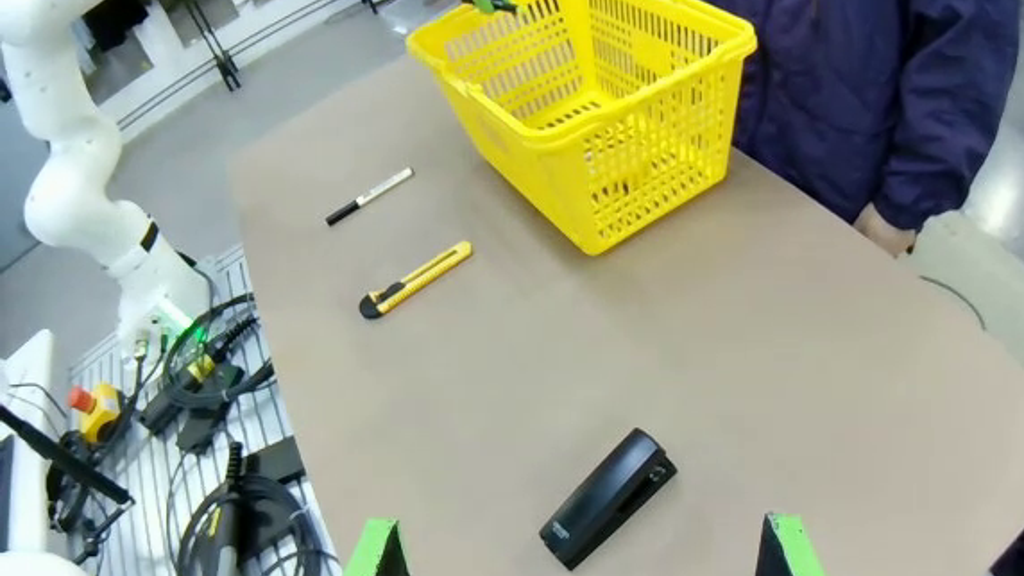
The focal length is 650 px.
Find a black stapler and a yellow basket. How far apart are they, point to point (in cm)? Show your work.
Black stapler: pixel (631, 474), depth ≈ 47.1 cm
Yellow basket: pixel (550, 97), depth ≈ 85.1 cm
Difference in the image plane ≈ 43.0 cm
Depth difference = 85.1 - 47.1 = 38.0 cm
Distance = sqrt(difference in the image plane^2 + depth difference^2) = sqrt(43.0^2 + 38.0^2) = 57.4 cm
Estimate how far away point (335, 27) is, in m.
3.665
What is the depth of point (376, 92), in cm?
104.8
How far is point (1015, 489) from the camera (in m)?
0.429
